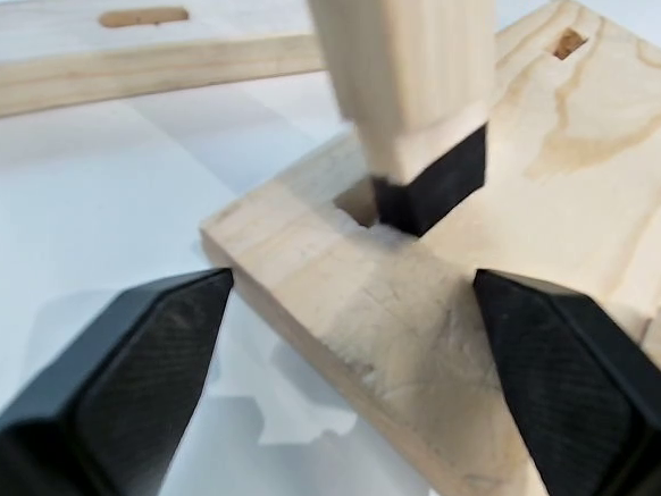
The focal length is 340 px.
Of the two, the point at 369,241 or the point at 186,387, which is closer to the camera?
the point at 186,387

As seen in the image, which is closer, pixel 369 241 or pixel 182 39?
pixel 369 241

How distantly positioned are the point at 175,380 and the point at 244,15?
19.4 centimetres

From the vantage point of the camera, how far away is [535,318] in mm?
69

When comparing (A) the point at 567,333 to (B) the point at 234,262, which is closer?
(A) the point at 567,333

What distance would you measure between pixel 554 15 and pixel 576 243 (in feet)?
0.455

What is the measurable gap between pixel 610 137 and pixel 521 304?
0.361 ft

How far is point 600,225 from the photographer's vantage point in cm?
11.6

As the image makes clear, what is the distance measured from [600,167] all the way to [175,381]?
0.515 feet

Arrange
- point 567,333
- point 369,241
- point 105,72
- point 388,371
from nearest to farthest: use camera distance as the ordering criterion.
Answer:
1. point 567,333
2. point 388,371
3. point 369,241
4. point 105,72

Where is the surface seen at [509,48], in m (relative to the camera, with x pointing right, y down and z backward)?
(0.083, -0.092, -0.162)

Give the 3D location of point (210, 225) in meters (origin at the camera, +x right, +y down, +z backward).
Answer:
(-0.038, -0.007, -0.113)

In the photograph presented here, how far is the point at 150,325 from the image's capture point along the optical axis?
0.063 m

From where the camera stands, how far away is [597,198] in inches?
4.78

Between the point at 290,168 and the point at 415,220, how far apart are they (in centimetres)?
5.0

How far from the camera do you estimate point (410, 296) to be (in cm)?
10.0

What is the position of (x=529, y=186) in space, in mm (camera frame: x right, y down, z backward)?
(72, -22, -123)

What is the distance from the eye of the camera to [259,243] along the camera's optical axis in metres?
0.109

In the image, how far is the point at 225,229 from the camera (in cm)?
11.2

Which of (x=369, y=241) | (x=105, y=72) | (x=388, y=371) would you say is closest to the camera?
(x=388, y=371)

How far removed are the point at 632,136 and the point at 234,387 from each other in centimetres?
18.1

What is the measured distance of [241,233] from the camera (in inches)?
4.38

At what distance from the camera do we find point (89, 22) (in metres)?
0.171
